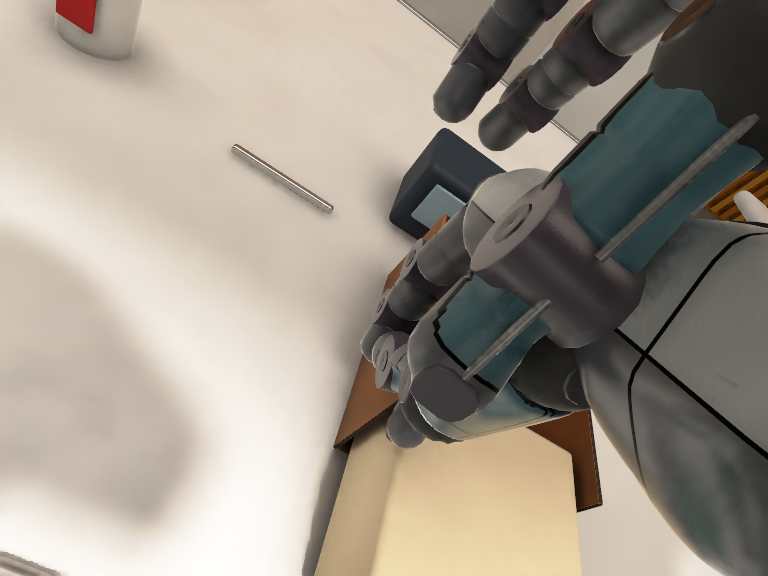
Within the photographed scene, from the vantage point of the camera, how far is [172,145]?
14.25 inches

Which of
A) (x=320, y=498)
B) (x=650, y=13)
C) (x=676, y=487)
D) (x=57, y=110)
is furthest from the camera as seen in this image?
(x=57, y=110)

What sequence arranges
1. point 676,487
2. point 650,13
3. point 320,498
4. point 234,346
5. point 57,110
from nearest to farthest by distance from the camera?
point 676,487, point 650,13, point 320,498, point 234,346, point 57,110

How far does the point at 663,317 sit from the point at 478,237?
0.068 m

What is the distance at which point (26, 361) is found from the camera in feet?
0.751

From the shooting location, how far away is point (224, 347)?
0.289 m

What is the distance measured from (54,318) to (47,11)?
0.287m

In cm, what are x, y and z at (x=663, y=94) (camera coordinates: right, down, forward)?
(4.5, -3.1, 7.4)

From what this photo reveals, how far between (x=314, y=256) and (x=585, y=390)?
0.308 m

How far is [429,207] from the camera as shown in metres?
0.427

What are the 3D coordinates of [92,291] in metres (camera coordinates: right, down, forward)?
(-0.168, 0.002, 0.265)

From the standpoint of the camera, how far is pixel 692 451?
0.064 meters

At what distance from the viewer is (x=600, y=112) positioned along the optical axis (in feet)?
5.860

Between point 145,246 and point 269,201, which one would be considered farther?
point 269,201

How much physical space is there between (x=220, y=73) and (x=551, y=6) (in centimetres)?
36.8

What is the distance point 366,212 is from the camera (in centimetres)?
44.7

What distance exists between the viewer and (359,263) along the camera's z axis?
40.0 centimetres

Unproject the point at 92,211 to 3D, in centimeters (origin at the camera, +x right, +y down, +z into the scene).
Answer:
(-18.6, -4.9, 29.4)

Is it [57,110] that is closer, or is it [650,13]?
[650,13]

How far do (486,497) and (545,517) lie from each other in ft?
0.136

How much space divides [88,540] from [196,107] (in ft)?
1.105

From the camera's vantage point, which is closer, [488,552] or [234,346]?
[488,552]

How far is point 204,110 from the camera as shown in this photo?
1.330 feet
